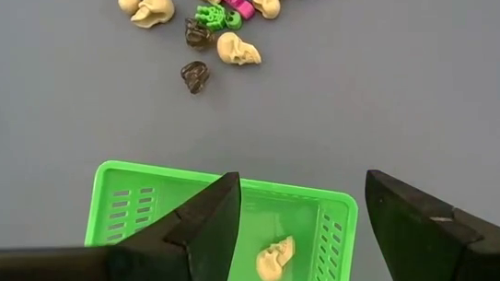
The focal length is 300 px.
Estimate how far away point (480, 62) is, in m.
0.215
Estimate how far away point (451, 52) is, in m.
0.217
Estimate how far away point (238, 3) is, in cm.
22.4
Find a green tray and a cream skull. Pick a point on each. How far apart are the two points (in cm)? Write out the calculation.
Green tray: pixel (127, 194), depth ≈ 19.5 cm
Cream skull: pixel (273, 255), depth ≈ 19.9 cm
Difference across the image ≈ 10.4 cm
Depth difference = 19.9 - 19.5 = 0.4 cm
Distance = √(difference across the image² + depth difference²) = √(10.4² + 0.4²) = 10.4 cm
